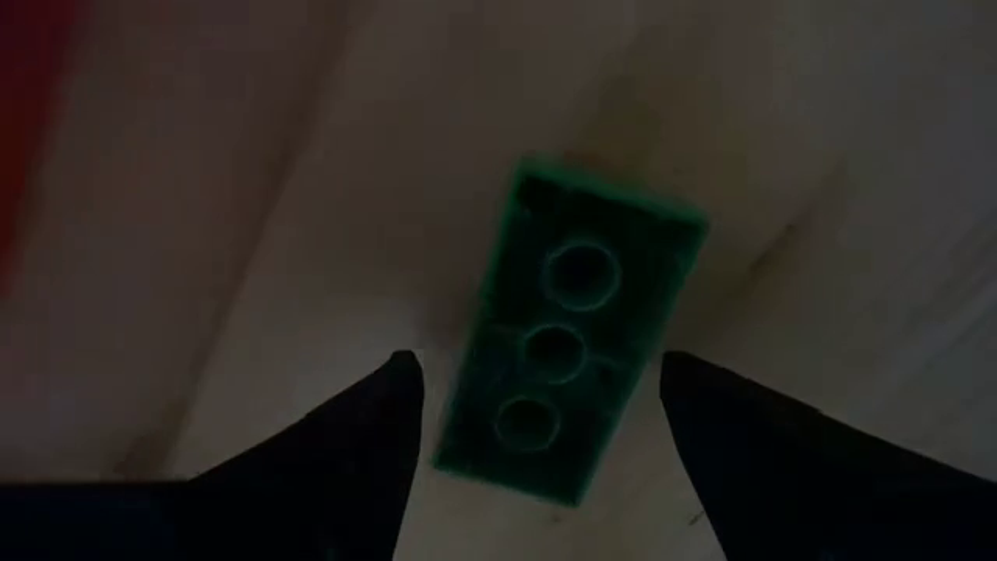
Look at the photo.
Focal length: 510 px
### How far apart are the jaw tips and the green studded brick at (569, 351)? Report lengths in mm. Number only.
10

